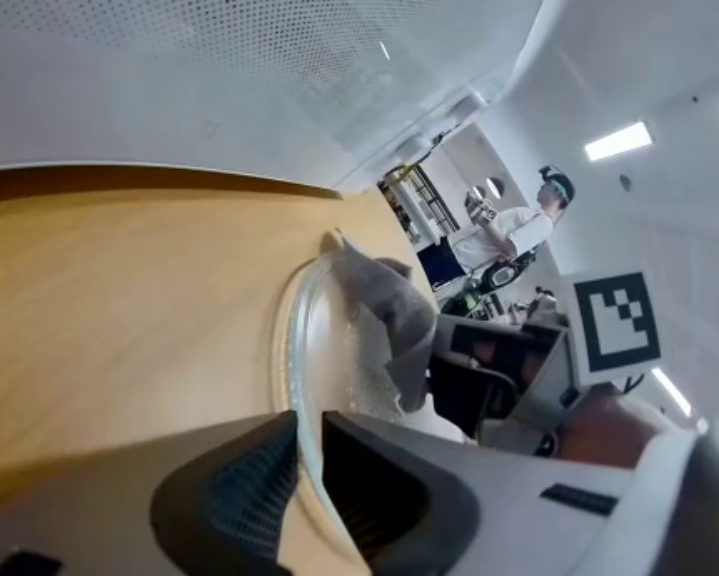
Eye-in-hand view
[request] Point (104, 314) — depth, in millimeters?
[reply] approx. 61 millimeters
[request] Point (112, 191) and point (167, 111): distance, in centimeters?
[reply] approx. 5.0 centimeters
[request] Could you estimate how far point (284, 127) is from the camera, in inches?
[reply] approx. 4.8 inches
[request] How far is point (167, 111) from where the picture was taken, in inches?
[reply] approx. 2.5 inches
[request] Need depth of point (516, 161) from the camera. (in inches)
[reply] approx. 141.9 inches
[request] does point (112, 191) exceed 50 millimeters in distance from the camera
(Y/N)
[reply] Y
